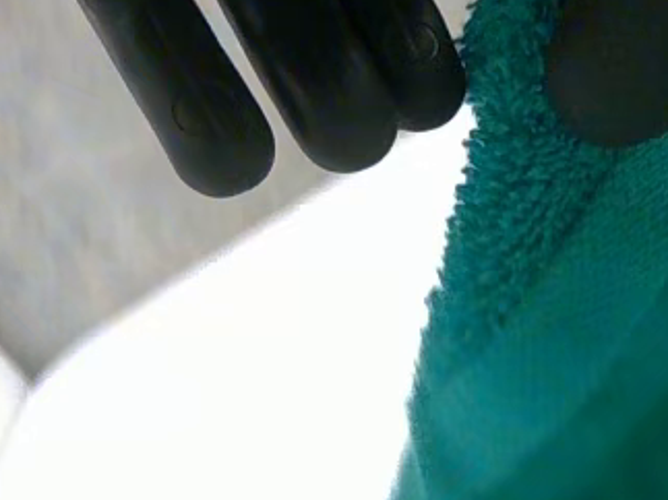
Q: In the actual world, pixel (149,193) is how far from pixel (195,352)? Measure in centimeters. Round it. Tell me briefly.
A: Going straight from pixel (149,193) to pixel (195,352) covers 18 centimeters.
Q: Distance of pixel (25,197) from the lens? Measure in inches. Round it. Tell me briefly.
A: Pixel (25,197) sits 26 inches from the camera.
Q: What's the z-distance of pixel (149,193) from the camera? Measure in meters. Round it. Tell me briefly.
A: From the viewpoint of this photo, pixel (149,193) is 0.68 meters away.
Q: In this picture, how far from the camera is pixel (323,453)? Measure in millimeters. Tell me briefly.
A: The camera sees pixel (323,453) at a depth of 378 millimeters.
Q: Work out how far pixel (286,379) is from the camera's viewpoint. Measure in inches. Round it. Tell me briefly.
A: Seen from the camera, pixel (286,379) lies at a depth of 18 inches.
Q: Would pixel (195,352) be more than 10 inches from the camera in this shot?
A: yes
